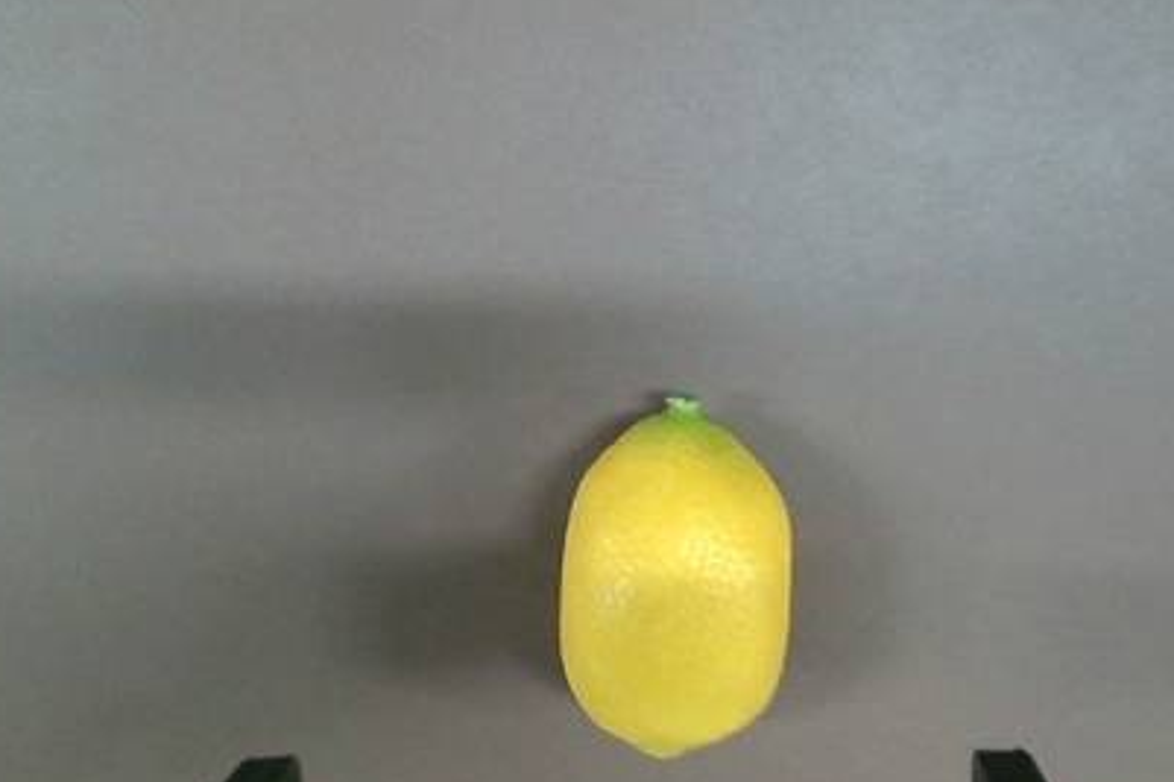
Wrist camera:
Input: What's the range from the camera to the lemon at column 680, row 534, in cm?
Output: Estimated at 26.5 centimeters.
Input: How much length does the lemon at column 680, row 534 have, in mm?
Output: around 91 millimeters
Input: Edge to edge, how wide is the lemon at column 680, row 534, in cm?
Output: 5.4 centimeters wide.
